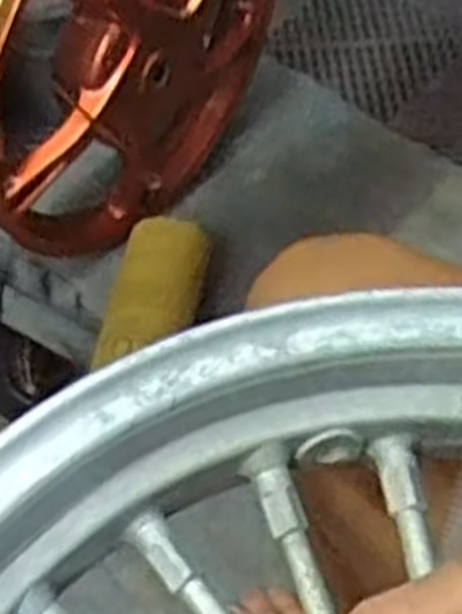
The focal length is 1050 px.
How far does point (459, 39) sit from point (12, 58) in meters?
0.522

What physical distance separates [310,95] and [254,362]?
0.904m

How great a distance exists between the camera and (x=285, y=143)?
1088 millimetres

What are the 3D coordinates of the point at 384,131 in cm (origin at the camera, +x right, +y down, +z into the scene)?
(16.2, -18.6, 115.4)

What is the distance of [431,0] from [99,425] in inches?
43.98

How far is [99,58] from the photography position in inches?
33.93

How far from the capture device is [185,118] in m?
1.001

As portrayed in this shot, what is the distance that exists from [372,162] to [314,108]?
0.097m

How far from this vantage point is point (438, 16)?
50.02 inches

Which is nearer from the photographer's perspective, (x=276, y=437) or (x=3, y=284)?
(x=276, y=437)

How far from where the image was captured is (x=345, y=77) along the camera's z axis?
1218mm

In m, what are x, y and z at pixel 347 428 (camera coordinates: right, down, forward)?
(0.035, 0.037, 0.326)

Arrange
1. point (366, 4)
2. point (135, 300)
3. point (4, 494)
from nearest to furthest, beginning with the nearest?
point (4, 494) → point (135, 300) → point (366, 4)

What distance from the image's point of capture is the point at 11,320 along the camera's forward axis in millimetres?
946

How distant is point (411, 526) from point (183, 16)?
67.8 cm

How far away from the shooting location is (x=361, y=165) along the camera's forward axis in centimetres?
110.7

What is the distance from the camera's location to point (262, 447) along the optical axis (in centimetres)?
31.9

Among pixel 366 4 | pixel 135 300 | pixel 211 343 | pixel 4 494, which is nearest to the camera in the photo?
pixel 4 494

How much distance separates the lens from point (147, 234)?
0.955 meters

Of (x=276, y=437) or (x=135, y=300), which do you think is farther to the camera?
(x=135, y=300)

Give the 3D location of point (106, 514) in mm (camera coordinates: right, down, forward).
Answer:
(-36, 60, 297)

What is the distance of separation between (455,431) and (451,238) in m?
0.746
